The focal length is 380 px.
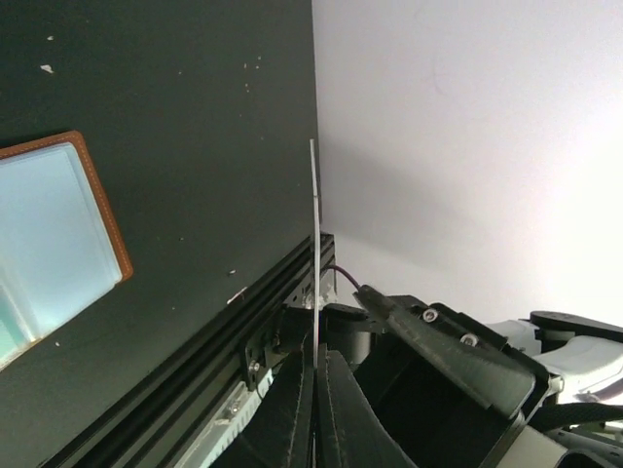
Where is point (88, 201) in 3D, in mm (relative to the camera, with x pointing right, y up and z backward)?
(-140, 22, -237)

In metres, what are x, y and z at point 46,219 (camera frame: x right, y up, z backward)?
(-0.150, 0.010, -0.213)

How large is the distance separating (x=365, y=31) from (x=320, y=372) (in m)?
0.709

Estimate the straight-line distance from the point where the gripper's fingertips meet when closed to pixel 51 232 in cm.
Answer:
19.5

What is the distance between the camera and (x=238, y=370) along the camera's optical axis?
441 millimetres

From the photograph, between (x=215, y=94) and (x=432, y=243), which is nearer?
(x=215, y=94)

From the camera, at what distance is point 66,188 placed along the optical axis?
0.223 metres

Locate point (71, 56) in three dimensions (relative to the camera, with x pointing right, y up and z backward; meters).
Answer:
(-0.147, 0.110, -0.230)

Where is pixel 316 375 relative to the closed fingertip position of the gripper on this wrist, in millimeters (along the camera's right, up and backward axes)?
(0, 5, 19)

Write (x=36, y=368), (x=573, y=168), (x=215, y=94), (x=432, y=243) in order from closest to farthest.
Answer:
(x=36, y=368) → (x=215, y=94) → (x=573, y=168) → (x=432, y=243)

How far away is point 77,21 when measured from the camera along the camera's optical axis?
0.761ft

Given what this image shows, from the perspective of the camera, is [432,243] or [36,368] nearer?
[36,368]

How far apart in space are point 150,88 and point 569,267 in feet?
2.377

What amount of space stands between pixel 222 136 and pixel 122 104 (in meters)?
0.131

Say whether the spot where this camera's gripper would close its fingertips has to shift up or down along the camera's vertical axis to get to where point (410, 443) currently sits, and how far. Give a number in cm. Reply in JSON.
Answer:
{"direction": "down", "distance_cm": 5.2}

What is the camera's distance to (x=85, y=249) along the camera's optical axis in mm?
236

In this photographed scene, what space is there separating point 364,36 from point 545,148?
364 millimetres

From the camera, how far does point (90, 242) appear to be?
23.9 cm

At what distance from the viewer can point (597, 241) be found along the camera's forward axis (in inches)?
25.66

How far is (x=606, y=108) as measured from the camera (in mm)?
590

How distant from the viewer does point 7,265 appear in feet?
0.637

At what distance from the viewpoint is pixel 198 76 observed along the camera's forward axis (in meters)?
0.347

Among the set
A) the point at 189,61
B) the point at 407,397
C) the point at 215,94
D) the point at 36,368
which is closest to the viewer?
the point at 407,397

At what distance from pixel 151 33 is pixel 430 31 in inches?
20.08

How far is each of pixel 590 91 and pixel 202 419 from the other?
0.714 meters

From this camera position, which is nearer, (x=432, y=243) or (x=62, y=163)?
(x=62, y=163)

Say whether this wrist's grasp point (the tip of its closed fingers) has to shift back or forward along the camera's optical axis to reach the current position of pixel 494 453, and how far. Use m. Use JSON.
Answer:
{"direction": "forward", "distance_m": 0.049}
